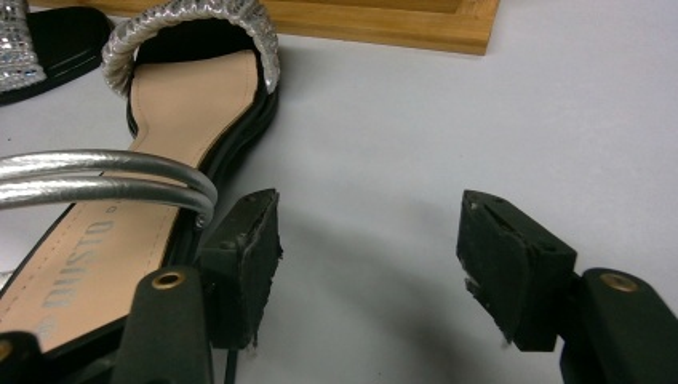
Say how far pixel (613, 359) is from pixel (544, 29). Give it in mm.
188 mm

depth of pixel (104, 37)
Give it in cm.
24.3 cm

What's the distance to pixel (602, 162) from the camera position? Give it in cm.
14.0 cm

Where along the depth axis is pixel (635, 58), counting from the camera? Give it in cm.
16.5 cm

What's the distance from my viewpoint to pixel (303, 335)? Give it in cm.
12.5 cm

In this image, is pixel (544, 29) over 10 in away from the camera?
no

